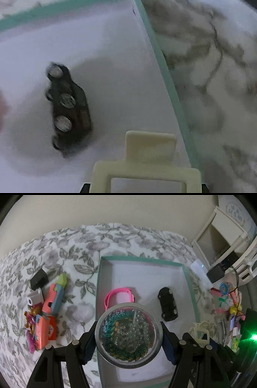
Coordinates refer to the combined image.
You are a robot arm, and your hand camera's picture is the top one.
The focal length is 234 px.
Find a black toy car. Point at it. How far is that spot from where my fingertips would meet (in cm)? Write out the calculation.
Where the fingertips would meet: pixel (143, 192), depth ~ 12.9 cm
Black toy car: pixel (68, 108), depth ~ 15.6 cm
Forward = object depth - fingertip depth = 15.6 - 12.9 = 2.7 cm
Right of the fingertips ~ -5.2 cm
Down from the fingertips ~ -5.1 cm
Straight-line distance = sqrt(forward**2 + right**2 + down**2) = sqrt(2.7**2 + (-5.2)**2 + (-5.1)**2) = 7.8 cm
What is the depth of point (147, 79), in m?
0.199
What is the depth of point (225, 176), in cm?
17.5
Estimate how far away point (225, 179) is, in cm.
17.4
